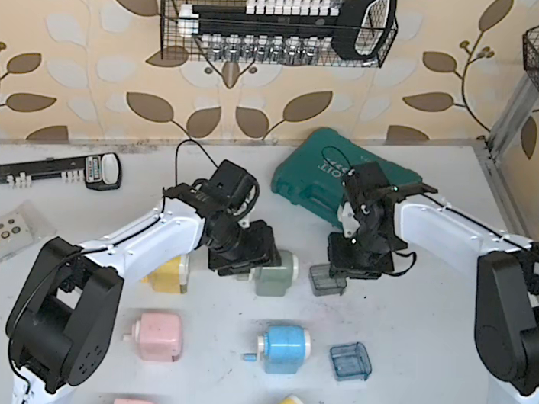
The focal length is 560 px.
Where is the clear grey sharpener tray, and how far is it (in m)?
(322, 285), 1.000 m
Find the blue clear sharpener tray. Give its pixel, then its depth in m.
(351, 362), 0.920 m
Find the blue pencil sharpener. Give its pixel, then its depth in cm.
(281, 348), 85.0 cm
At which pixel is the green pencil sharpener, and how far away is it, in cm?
(272, 281), 95.6 cm
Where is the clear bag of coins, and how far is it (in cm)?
(24, 226), 105.8 cm
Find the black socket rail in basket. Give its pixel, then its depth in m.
(358, 22), 0.850 m
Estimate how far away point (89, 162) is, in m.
1.179
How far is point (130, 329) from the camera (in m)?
0.885
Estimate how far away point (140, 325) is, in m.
0.880
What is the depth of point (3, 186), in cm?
115.2
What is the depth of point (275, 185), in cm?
111.3
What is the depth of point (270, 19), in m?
0.854
